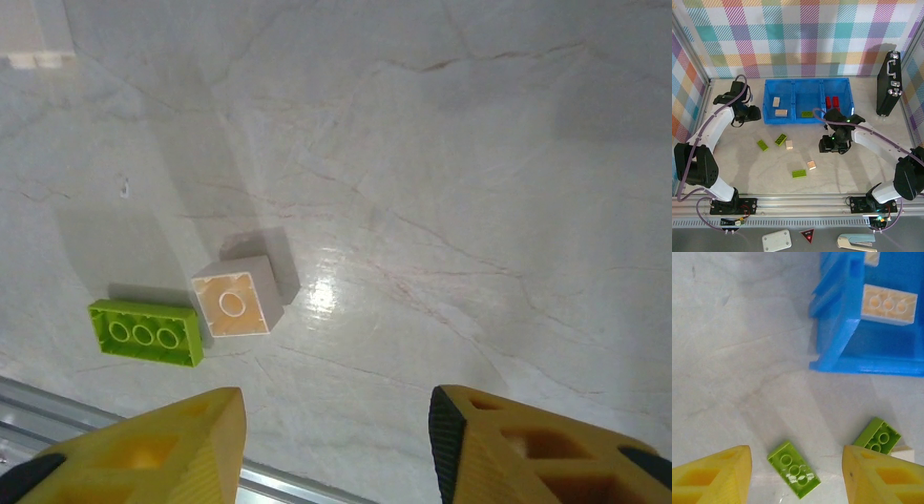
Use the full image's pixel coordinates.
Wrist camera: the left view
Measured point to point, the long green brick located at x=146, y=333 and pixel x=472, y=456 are 206mm apart.
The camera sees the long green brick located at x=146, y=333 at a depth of 230mm.
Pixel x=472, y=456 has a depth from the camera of 69mm.
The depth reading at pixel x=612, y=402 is 179mm.
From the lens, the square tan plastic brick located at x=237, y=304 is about 187mm away.
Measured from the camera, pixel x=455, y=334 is 187mm away.
